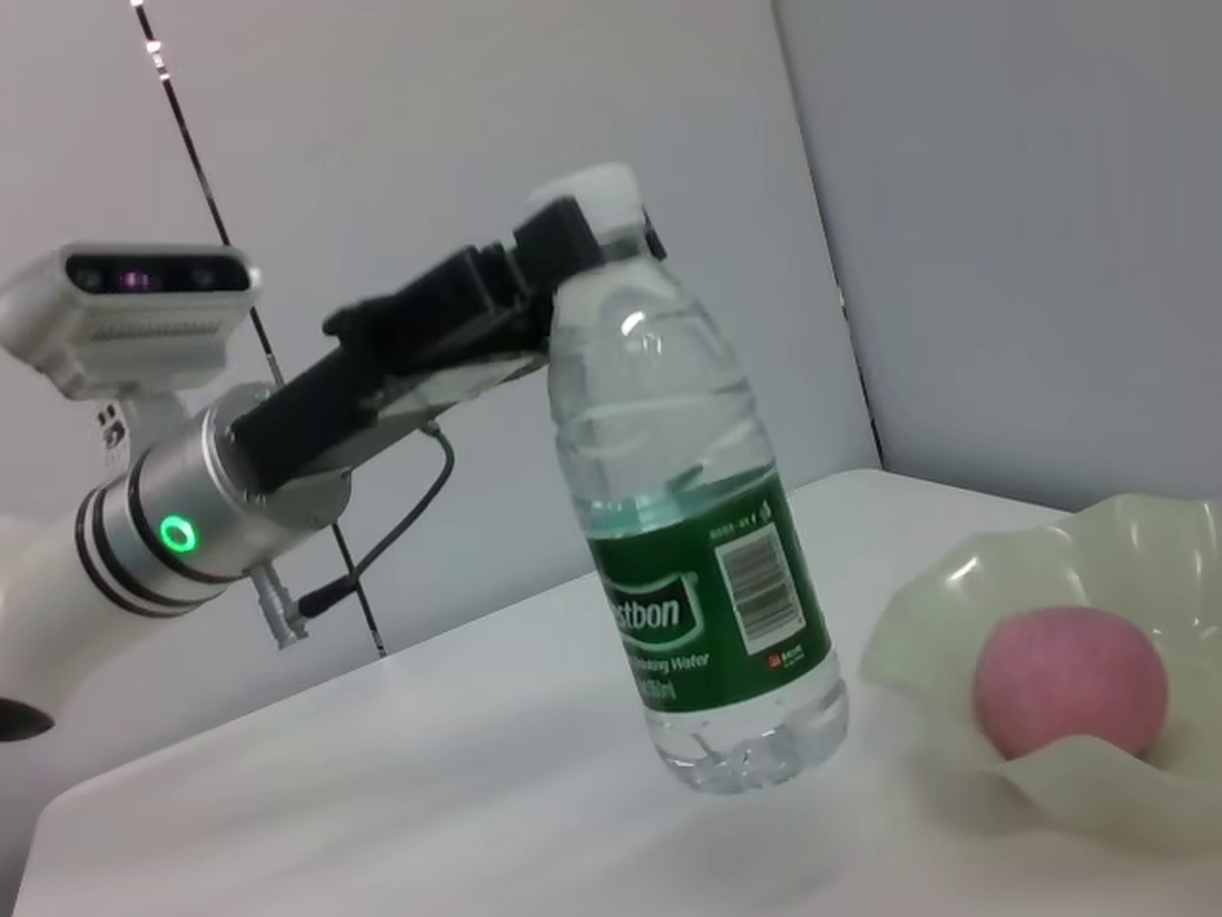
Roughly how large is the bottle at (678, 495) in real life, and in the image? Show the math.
Physical size ≈ 18.5 cm
Endpoints: (573, 176), (774, 782)
Size in pixels = √((774 - 573)² + (782 - 176)²) = 638 px
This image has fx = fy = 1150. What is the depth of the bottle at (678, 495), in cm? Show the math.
Depth = focal length × physical size / size in pixels = 1150 × 18.5 / 638 = 33.3 cm
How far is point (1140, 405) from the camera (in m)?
0.63
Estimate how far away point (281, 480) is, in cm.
37.2
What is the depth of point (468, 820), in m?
0.53
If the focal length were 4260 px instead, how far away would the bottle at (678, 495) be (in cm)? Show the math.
Depth = focal length × physical size / size in pixels = 4260 × 18.5 / 638 = 123.5 cm
